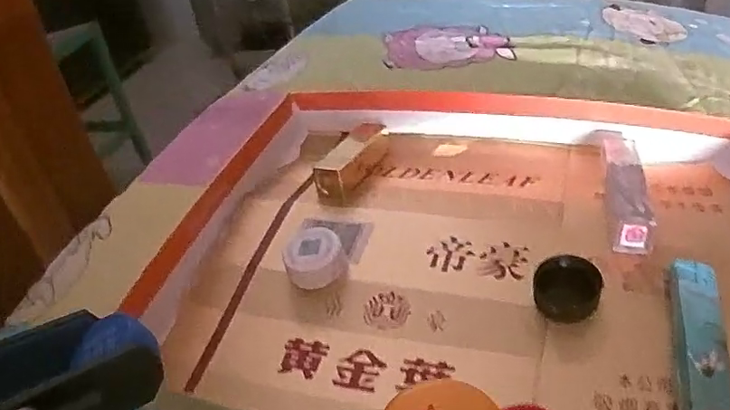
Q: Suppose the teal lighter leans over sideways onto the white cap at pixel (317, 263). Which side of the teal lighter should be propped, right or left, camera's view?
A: left
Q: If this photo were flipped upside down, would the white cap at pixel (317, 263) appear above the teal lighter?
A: no
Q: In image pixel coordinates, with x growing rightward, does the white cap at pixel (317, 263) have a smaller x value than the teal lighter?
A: yes
